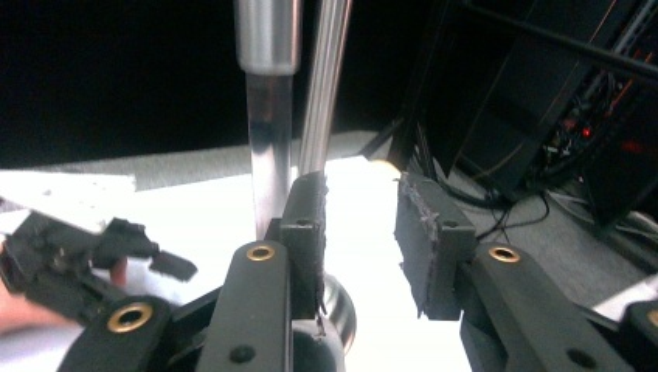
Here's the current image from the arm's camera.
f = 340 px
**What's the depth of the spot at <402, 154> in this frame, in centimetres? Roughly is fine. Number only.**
159

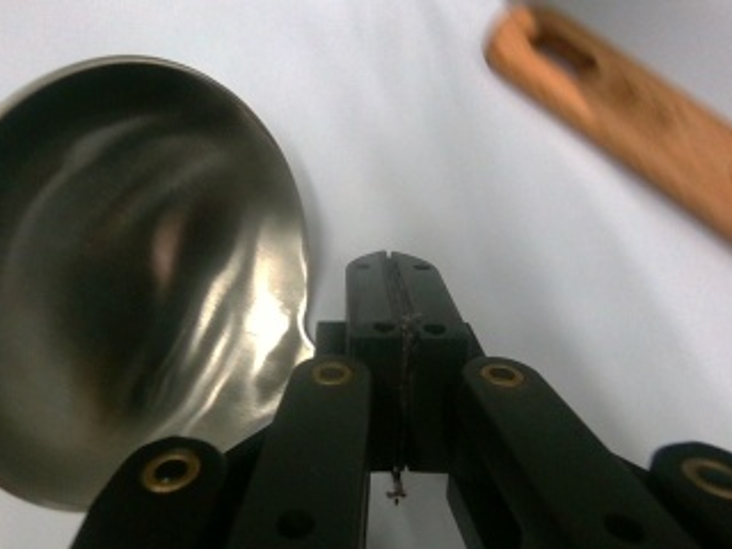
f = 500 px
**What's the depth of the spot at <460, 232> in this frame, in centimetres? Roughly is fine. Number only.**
13

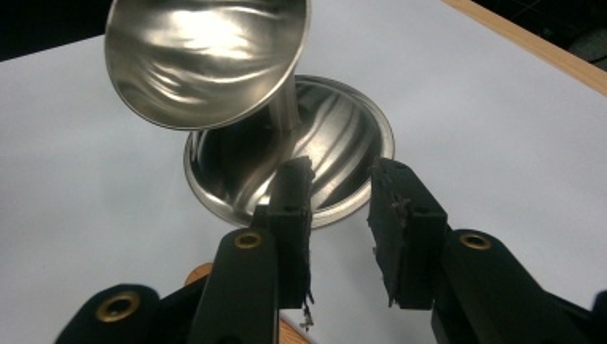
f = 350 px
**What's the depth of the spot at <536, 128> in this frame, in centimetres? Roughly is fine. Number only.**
24

